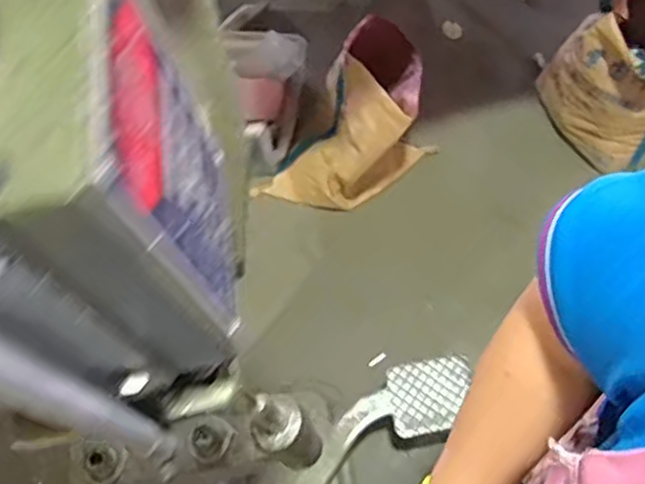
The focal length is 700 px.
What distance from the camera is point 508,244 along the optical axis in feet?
5.071

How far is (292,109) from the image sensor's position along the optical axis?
1.741 m

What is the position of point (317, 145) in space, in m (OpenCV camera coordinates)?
(-0.011, -0.228, 1.635)

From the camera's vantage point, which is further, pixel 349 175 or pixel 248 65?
pixel 248 65

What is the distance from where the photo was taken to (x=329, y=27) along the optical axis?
201.8 cm

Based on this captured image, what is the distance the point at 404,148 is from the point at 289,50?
1.242ft

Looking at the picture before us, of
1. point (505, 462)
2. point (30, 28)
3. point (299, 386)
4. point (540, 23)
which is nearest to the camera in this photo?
point (30, 28)

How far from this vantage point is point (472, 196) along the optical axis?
158.5 cm

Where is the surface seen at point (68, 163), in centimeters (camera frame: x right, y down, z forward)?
(-4.7, -1.5, 13.2)

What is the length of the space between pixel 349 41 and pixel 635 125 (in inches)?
25.68

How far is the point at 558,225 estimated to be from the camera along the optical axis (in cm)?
36.3

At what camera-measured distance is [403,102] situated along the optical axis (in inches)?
54.31

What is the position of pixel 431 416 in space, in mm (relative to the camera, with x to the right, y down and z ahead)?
(199, 312, 1303)

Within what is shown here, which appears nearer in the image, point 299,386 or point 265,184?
point 299,386

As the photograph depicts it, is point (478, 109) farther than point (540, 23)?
No

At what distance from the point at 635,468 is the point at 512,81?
1.619 metres

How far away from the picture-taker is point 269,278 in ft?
5.052

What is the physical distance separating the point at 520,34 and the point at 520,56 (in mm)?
202

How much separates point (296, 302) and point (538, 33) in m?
1.136

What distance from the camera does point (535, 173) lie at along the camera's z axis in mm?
1613

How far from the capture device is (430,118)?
1738mm

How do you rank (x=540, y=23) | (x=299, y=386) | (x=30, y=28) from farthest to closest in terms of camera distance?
(x=540, y=23), (x=299, y=386), (x=30, y=28)

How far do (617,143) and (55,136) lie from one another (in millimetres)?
1593
